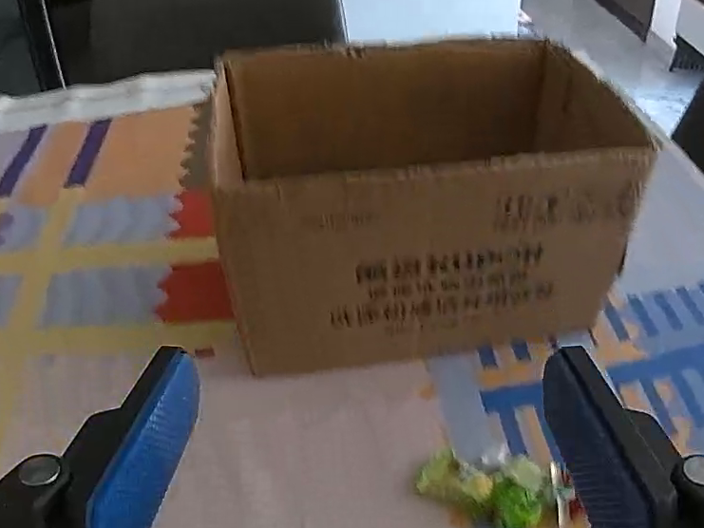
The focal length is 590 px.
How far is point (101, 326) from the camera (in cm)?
38.1
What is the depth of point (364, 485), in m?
0.293
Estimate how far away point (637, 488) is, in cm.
7.4
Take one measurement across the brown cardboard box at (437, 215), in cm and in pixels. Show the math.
Real size ~ 20.0 cm
Edges: (421, 45), (450, 350)
Size in pixels = sqrt((450 - 421)**2 + (350 - 45)**2) = 306 px
